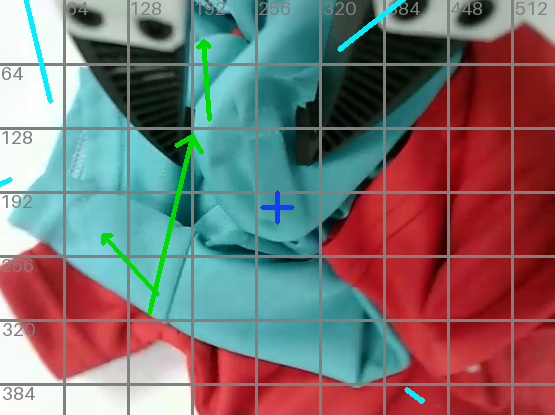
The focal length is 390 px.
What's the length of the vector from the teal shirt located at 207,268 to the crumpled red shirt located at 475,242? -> 9.5cm
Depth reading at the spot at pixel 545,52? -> 15.2cm
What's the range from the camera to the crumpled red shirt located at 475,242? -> 14.0cm
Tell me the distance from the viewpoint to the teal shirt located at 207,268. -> 13.4cm
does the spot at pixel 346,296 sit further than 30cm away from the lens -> no
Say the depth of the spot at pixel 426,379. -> 14.6cm
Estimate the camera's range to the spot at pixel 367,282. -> 14.5cm
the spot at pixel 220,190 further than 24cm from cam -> no
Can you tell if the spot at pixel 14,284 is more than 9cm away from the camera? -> yes
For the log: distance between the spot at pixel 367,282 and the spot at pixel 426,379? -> 4.2cm
